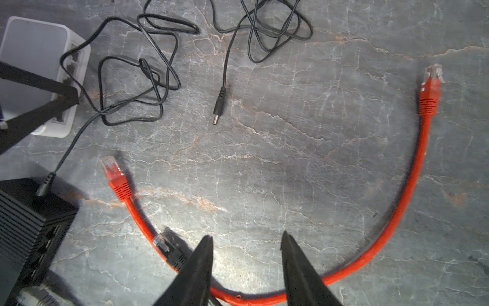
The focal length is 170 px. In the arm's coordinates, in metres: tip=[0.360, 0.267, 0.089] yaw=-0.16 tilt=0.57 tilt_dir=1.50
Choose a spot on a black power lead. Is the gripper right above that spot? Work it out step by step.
Black power lead: at (258, 28)
Where the gripper would land: (249, 210)
Offset right in the image ≈ 0.011 m
Offset up in the image ≈ 0.176 m
Image right, in the arm's axes = (cos(yaw), sin(yaw)) = (cos(-0.16), sin(-0.16)) = (0.987, -0.159)
Image up, in the arm's axes = (-sin(yaw), cos(yaw)) = (0.159, 0.987)
Move = offset right × image right + offset up × image up = 0.011 × (0.987, -0.159) + 0.176 × (0.159, 0.987) = (0.039, 0.172) m
Target = tip + move = (0.360, 0.267) + (0.039, 0.172) = (0.399, 0.439) m
Length of the move = √(0.039² + 0.172²) = 0.176 m
Lined up (within 0.02 m)? 0.176 ≥ 0.02, so no
